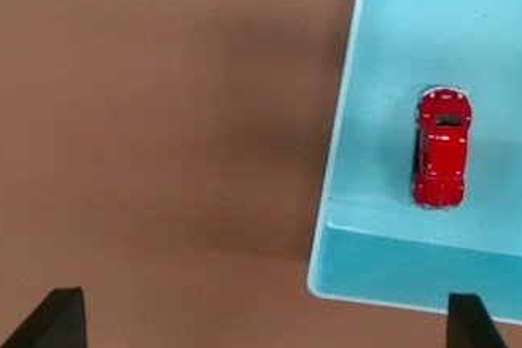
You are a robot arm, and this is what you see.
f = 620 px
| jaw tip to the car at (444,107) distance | 0.38m. |
